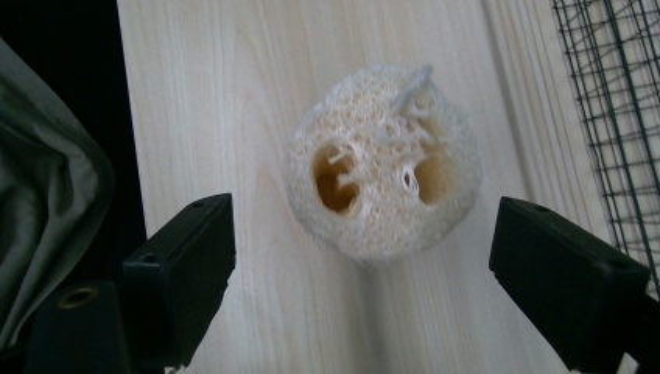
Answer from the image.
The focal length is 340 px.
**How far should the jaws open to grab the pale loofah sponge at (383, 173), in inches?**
Around 2.3 inches, I'd say.

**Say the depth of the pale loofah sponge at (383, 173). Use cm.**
About 10.4 centimeters.

